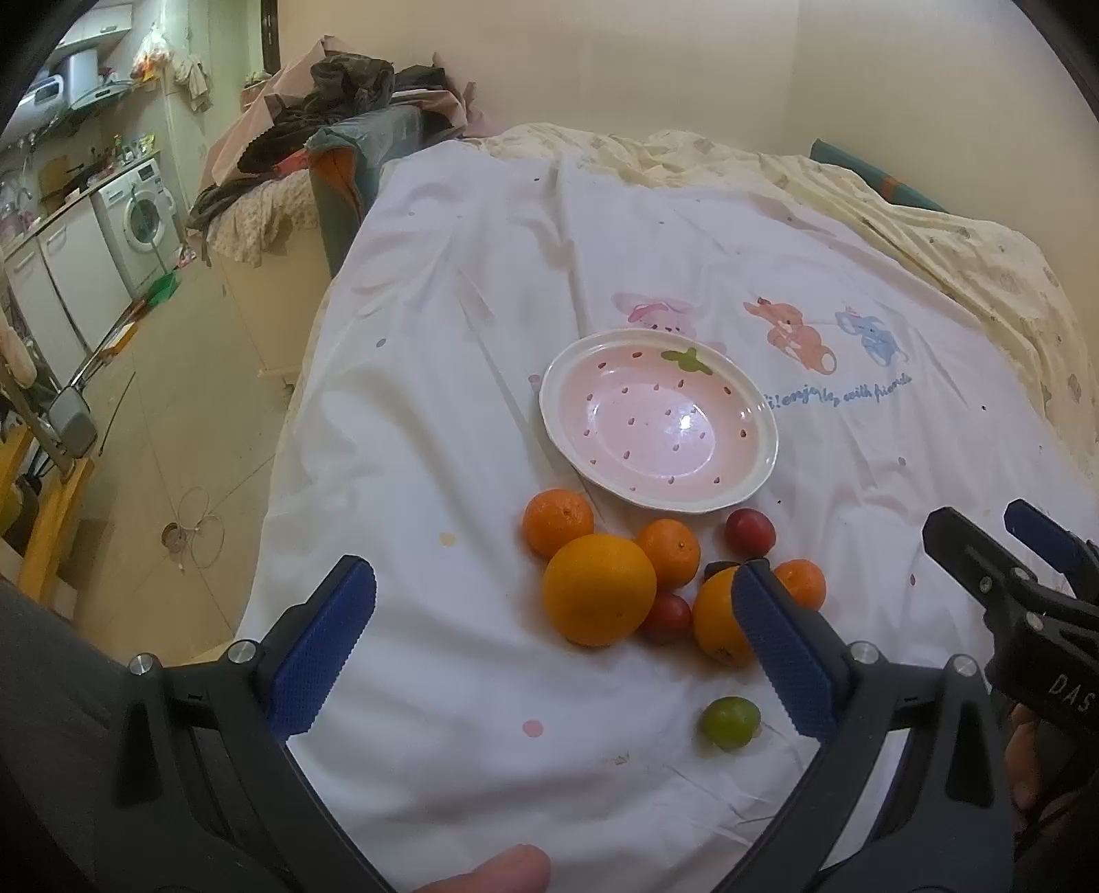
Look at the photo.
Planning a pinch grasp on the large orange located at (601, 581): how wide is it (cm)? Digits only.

6.1

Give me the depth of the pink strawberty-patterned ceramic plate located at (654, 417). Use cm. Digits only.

35.6

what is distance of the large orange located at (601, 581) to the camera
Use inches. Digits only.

8.0

